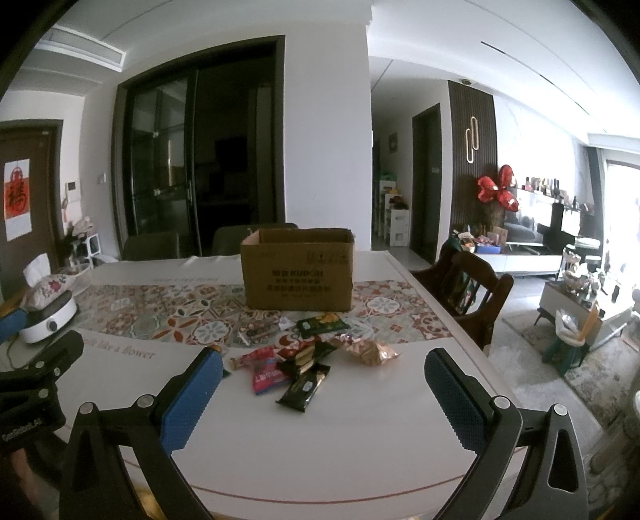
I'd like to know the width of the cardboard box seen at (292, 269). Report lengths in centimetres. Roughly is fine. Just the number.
22
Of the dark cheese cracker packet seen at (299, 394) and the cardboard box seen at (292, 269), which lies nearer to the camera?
dark cheese cracker packet
